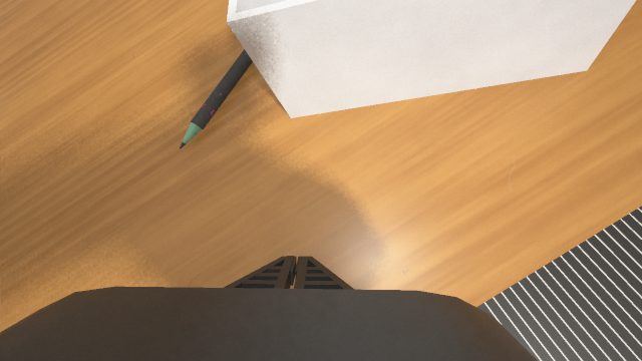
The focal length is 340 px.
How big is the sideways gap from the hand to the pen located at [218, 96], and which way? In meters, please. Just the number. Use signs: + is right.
-0.048
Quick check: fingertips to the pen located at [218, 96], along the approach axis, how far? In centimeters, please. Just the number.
5.2
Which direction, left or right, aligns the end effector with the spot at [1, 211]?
left
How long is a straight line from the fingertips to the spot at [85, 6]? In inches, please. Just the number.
11.1
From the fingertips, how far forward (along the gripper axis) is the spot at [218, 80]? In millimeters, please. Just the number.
67
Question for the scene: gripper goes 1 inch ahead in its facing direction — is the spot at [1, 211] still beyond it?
yep
